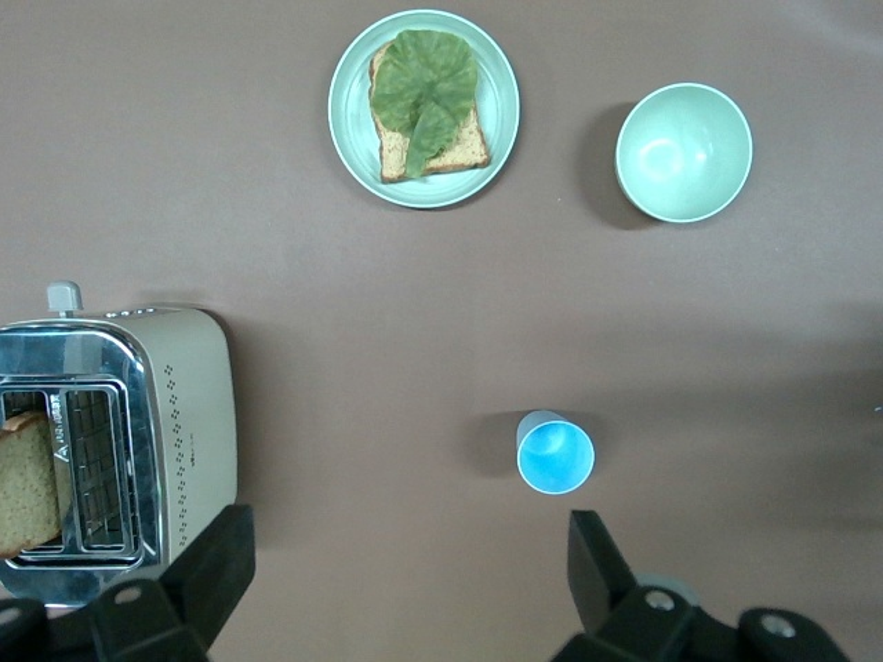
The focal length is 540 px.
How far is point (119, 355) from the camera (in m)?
0.433
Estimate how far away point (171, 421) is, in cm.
46.8
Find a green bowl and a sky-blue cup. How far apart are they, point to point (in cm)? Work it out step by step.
Green bowl: at (685, 138), depth: about 56.1 cm
Sky-blue cup: at (556, 454), depth: about 58.8 cm
Offset in the image plane: about 36.3 cm
Depth offset = 58.8 - 56.1 = 2.7 cm
Total distance = sqrt(offset in the image plane^2 + depth offset^2) = sqrt(36.3^2 + 2.7^2) = 36.4 cm
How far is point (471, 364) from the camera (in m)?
0.608
